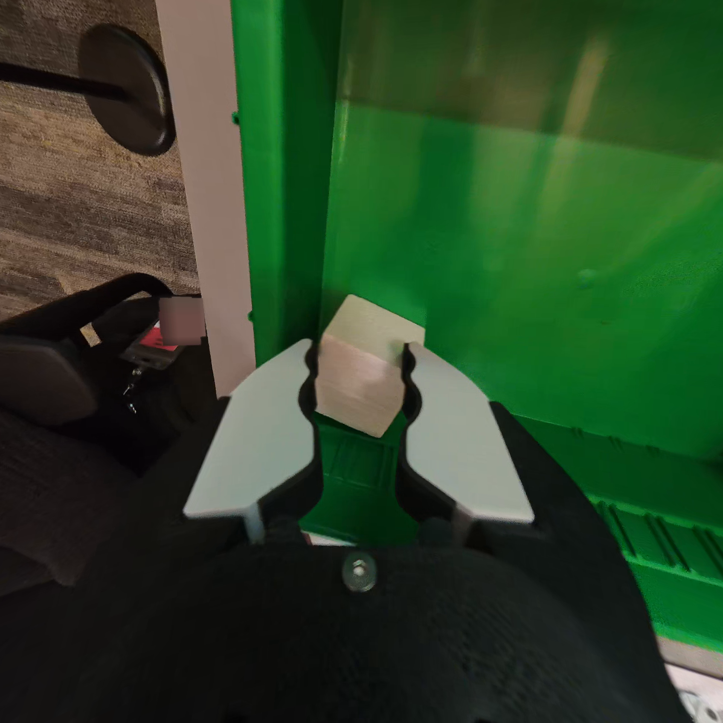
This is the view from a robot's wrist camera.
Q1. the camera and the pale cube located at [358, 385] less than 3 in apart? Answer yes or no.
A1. No.

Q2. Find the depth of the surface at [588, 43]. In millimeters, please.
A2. Somewhere near 107 mm.

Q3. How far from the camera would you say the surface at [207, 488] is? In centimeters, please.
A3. Around 6.7 cm.

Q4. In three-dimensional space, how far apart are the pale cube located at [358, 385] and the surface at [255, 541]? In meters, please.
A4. They're about 0.087 m apart.

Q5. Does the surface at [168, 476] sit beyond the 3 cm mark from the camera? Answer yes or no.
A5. Yes.

